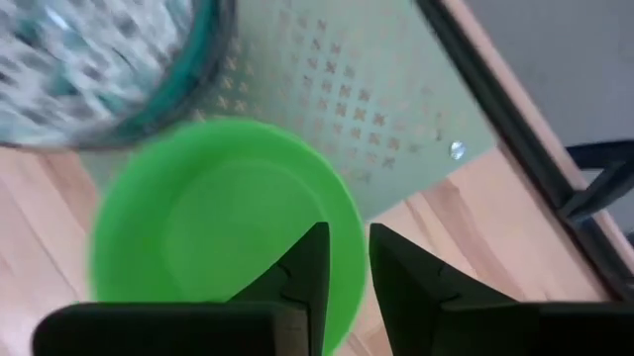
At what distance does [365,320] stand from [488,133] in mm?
223

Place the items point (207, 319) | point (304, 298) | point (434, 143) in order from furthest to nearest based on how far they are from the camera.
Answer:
point (434, 143)
point (304, 298)
point (207, 319)

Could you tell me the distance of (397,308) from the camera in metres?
0.08

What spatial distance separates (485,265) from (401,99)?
0.22 meters

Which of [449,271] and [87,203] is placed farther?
[87,203]

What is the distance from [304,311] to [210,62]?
0.12m

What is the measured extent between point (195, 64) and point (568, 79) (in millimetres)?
445

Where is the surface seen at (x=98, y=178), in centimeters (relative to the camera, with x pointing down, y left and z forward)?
(-0.3, 22.8, 33.3)

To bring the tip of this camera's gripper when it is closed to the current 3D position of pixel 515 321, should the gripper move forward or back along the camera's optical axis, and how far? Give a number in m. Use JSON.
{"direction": "back", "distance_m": 0.070}

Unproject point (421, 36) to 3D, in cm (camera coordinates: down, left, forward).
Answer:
(-8.7, -6.2, 19.2)

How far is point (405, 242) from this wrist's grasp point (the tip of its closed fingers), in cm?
2.4

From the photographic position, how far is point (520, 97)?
1.049ft

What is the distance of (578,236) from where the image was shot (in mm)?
316

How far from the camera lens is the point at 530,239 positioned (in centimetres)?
32.4

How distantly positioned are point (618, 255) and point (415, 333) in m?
0.36

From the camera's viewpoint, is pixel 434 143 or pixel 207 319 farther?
pixel 434 143

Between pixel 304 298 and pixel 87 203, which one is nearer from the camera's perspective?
pixel 304 298

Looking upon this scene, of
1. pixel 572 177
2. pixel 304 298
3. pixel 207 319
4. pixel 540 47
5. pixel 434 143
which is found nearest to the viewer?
pixel 207 319

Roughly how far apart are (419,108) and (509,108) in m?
0.18

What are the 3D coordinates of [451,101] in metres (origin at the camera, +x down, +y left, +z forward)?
(-0.048, -0.079, 0.191)

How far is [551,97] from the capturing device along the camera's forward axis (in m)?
0.39

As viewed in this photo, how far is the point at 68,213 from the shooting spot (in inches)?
13.14

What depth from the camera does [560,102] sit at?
0.39m

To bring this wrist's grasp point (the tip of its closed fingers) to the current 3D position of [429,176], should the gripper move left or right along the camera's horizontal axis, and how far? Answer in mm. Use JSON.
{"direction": "right", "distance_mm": 56}

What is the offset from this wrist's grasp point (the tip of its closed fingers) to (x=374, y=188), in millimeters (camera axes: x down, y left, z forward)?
(-14, -23, 84)

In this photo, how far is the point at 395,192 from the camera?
19.3 cm

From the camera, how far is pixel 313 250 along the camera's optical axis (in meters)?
0.08
